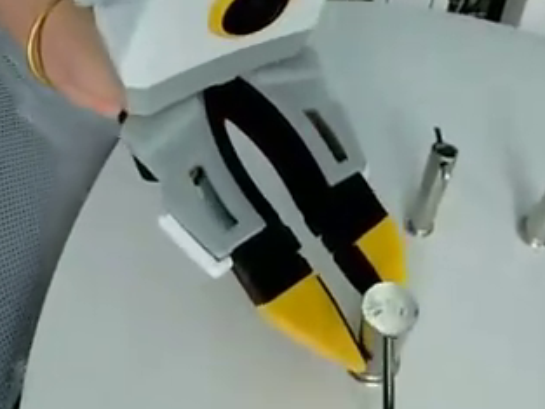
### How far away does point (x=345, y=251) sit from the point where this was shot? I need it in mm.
The depth is 140 mm.

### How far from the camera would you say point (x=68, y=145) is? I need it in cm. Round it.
29 cm or so.

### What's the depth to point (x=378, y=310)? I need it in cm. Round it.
It's roughly 11 cm from the lens.

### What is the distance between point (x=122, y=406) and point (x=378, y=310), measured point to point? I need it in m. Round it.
Around 0.14 m.

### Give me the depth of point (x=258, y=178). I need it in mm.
Point (x=258, y=178) sits about 247 mm away.

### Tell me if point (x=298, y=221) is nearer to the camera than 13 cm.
No.

